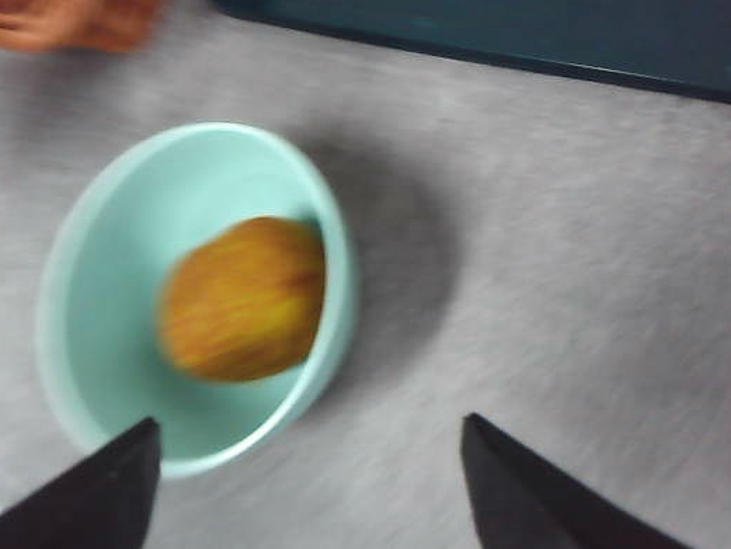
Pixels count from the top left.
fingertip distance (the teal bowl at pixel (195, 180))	15.6 centimetres
